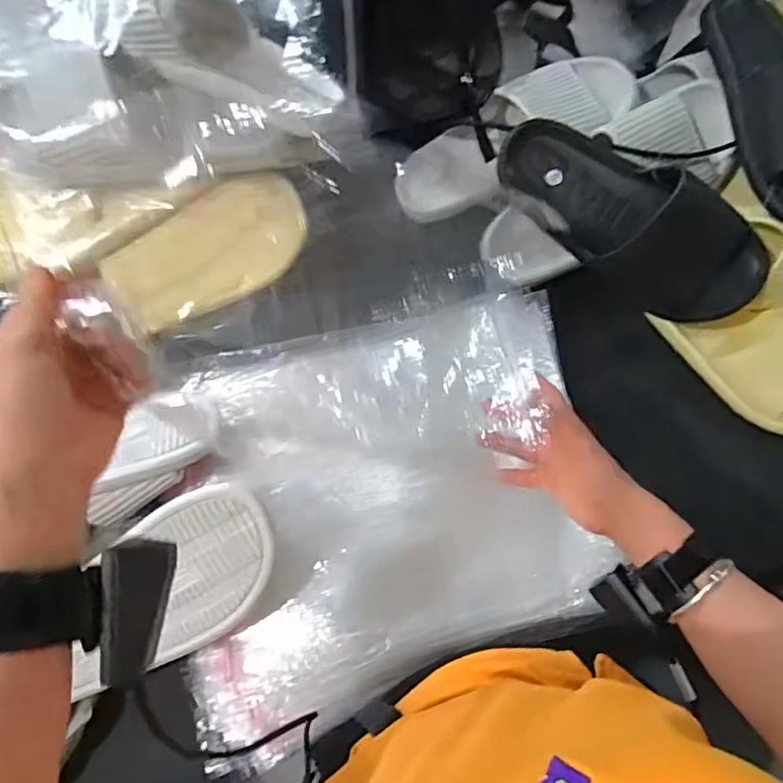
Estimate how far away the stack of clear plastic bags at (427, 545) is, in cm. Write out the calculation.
Opposite edges: (189, 666), (619, 554)
True span ≈ 43.0 cm
Span in the image = √((619 − 189)² + (666 − 554)²) = 444 px
Focal length ≈ 580 px
Depth = focal length × true span / span in the image = 580 × 43.0 / 444 = 56.2 cm
